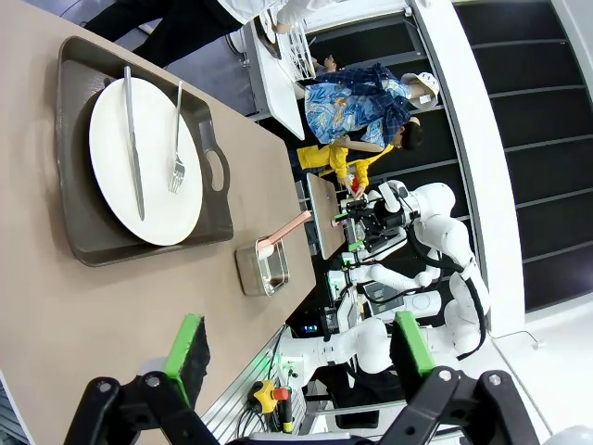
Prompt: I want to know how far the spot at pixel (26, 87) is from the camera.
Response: about 26 cm

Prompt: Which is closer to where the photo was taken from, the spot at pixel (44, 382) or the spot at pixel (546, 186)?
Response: the spot at pixel (44, 382)

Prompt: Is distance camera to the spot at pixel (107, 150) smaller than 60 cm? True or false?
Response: true

